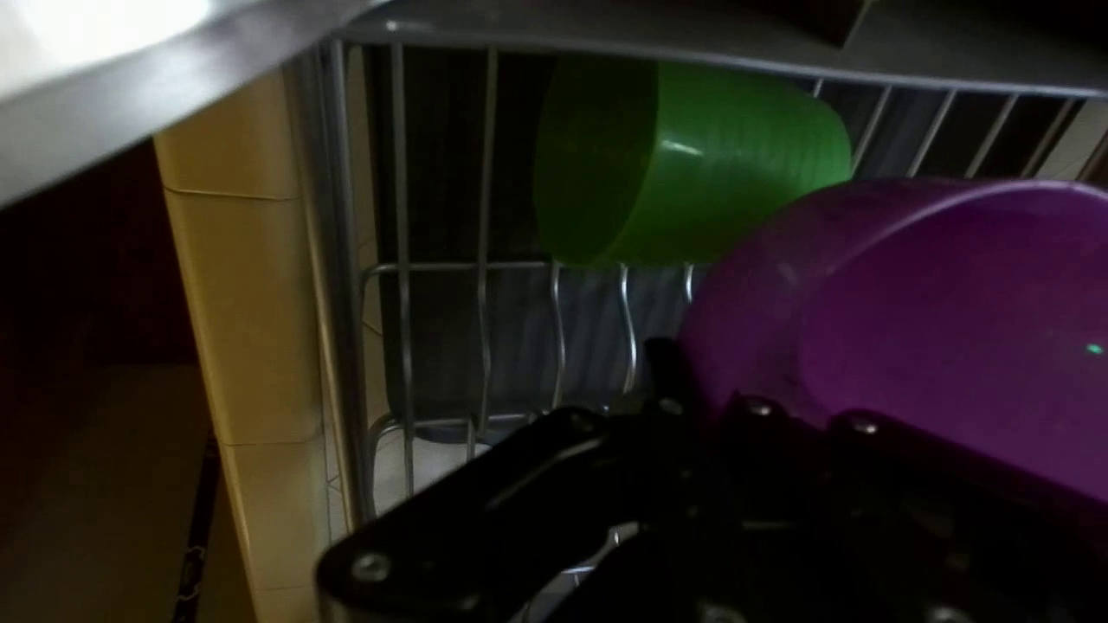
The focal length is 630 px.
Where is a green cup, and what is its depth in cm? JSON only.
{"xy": [692, 164], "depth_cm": 16.5}
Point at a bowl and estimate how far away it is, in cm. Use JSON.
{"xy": [961, 321], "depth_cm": 17.6}
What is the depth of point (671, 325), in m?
0.30
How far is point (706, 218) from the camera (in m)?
0.18
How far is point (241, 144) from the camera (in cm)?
25.0
